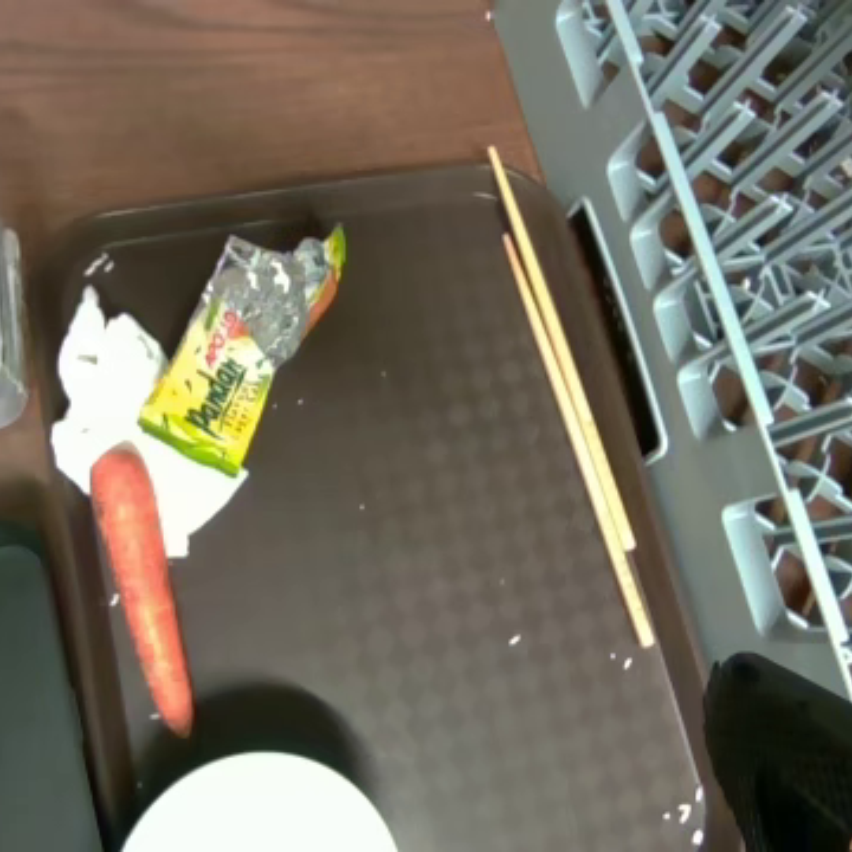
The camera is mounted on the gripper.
The approach-axis offset between the TCP and the black tray at 398,547 is 26 centimetres.
The forward offset of the carrot at 126,505 from the gripper's fingertips along the gripper's pointing direction is 23 centimetres.
The left/right displacement of the carrot at 126,505 relative to the tool tip is 10 centimetres to the left.
The horizontal offset in the image from the tool tip to the black tray at 398,547 is 3 centimetres to the right.
